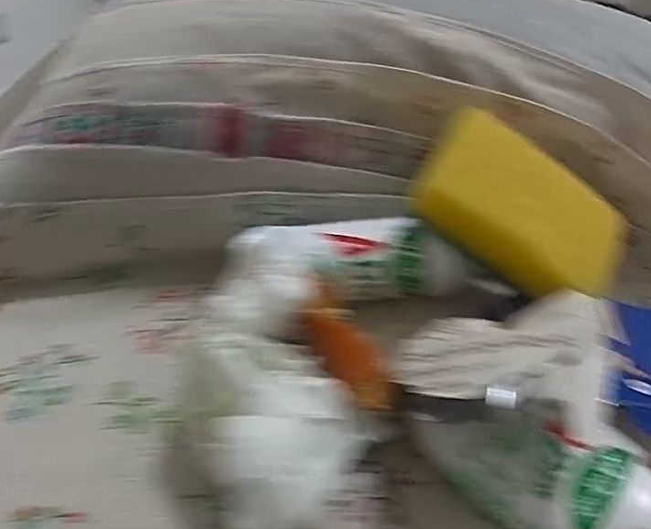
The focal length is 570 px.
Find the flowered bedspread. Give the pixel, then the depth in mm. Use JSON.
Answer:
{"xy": [9, 471], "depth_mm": 175}

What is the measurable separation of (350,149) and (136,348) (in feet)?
0.432

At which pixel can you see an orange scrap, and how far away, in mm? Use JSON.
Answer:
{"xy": [345, 362], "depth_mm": 188}

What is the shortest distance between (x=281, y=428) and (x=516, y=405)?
0.069 metres

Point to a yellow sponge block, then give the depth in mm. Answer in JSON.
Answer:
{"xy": [518, 196], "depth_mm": 223}

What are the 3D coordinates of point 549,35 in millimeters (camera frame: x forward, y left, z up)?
(413, -190, 195)

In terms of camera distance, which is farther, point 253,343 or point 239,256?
point 239,256

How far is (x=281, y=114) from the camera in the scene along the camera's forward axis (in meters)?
0.249

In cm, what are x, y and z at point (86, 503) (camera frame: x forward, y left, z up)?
(16.9, 8.1, -8.1)

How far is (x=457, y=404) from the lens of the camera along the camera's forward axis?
6.59 inches

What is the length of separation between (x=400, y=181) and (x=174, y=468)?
16.5 centimetres

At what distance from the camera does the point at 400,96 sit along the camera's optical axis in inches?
10.17

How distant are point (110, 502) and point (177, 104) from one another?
0.170 meters

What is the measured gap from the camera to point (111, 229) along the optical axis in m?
0.249

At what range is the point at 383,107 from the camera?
0.846 ft

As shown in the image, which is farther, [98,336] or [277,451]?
[98,336]

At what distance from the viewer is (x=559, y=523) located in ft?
0.527

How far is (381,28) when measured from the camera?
0.864ft

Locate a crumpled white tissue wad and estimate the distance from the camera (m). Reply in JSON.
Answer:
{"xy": [268, 455], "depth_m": 0.141}

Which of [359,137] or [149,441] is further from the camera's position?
[359,137]

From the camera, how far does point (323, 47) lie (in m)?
0.257
